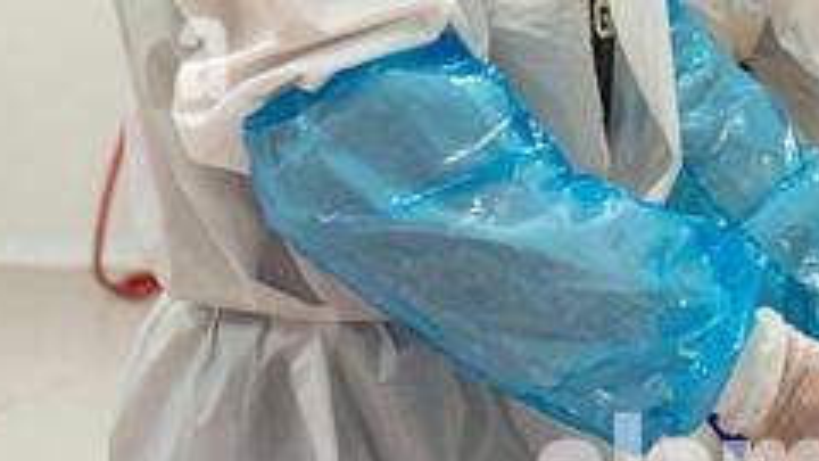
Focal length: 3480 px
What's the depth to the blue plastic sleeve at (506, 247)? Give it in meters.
1.79m.
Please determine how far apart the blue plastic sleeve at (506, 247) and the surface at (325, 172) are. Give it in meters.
0.10m.
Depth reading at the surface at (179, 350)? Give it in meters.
2.00m.
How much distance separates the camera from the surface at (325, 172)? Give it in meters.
1.78m.
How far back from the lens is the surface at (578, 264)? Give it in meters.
1.79m.
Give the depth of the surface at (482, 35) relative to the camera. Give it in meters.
1.84m.
